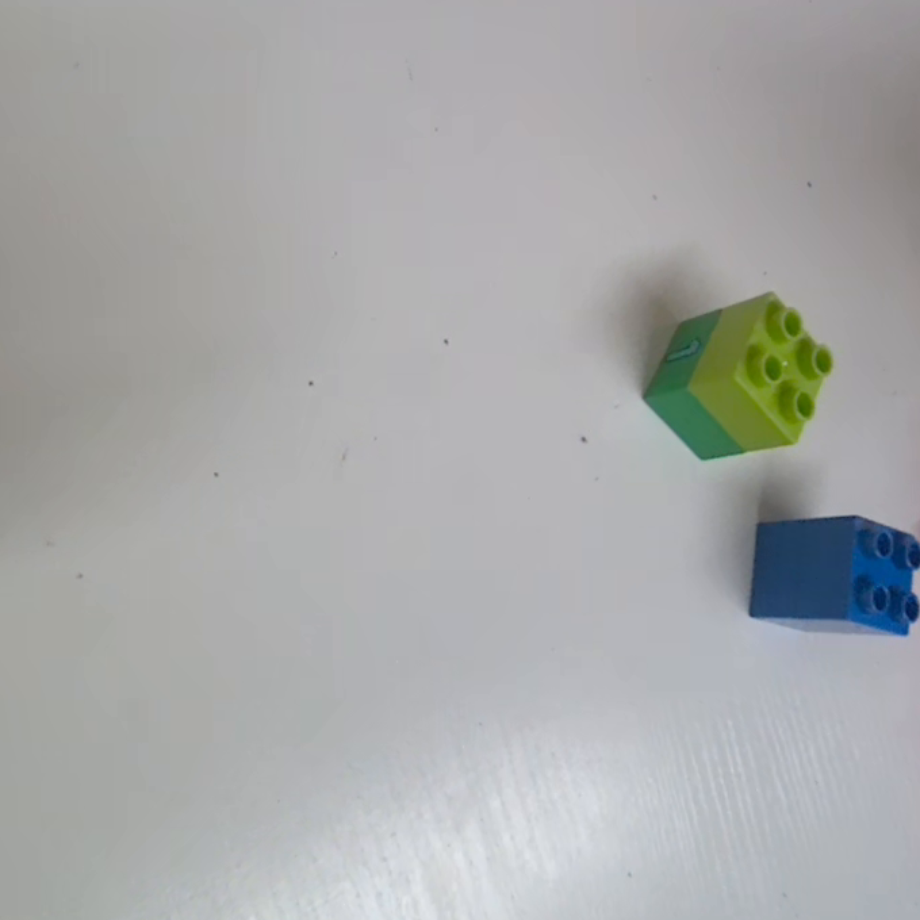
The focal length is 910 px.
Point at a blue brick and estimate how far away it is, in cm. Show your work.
Position in the image: (840, 563)
Endpoints: (833, 629), (841, 517)
Span in the image = √((841 - 833)² + (629 - 517)²) = 112 px
Actual span ≈ 3.4 cm
Depth = focal length · actual span / span in the image = 910 · 3.4 / 112 = 27.6 cm
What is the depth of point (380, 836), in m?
0.239
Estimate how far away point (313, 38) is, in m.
0.245
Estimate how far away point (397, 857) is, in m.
0.241
